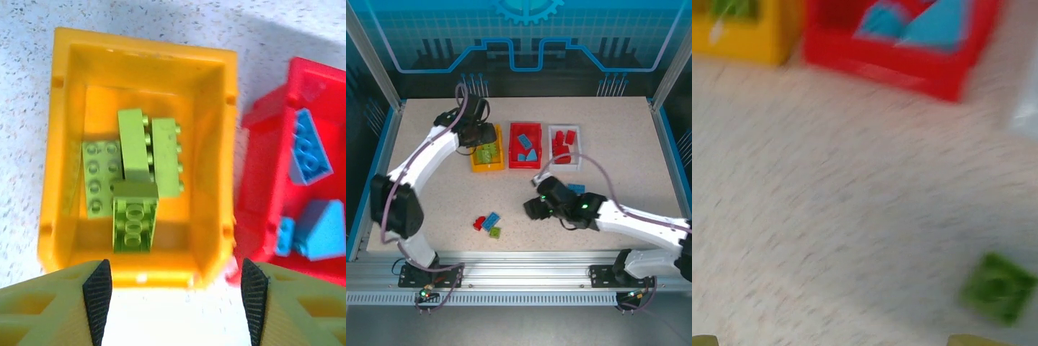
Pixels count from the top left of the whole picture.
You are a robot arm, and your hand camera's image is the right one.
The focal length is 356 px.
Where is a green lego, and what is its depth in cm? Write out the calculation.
Location: (999, 286)
Endpoints: (983, 314), (1014, 263)
Apparent size = √((1014 − 983)² + (314 − 263)²) = 60 px
Real size ≈ 3.4 cm
Depth = focal length × real size ÷ apparent size = 356 × 3.4 ÷ 60 = 20.2 cm
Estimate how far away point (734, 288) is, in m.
0.251
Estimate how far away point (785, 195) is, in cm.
26.5
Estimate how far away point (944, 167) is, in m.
0.246
